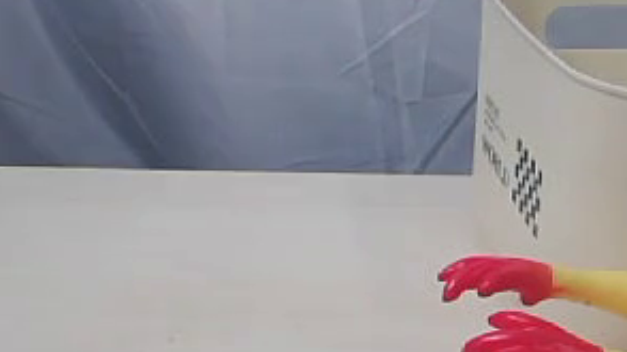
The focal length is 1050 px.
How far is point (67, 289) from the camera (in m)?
0.562
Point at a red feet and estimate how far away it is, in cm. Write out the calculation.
Position in the image: (491, 276)
Endpoints: (440, 278), (553, 281)
Size in pixels = sqrt((553 - 440)^2 + (281 - 278)^2) = 113 px
Real size: about 4.1 cm
Depth = focal length * real size / size in pixels = 1050 * 4.1 / 113 = 38.1 cm
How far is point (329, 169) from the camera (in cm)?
88.0
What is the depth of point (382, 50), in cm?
82.2
